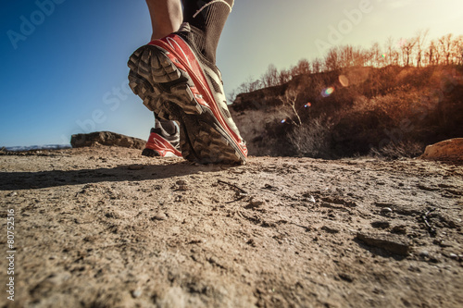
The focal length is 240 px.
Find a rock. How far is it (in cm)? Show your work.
Pixel: (106, 140)
Opposite edges: (70, 139), (145, 141)
Apparent size = sqrt((145 - 70)^2 + (141 - 139)^2) = 75 px
Real size ≈ 65.0 cm
Depth = focal length * real size / apparent size = 240 * 65.0 / 75 = 208.0 cm
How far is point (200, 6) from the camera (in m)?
0.882
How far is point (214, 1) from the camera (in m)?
0.898
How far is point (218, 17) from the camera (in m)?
0.915
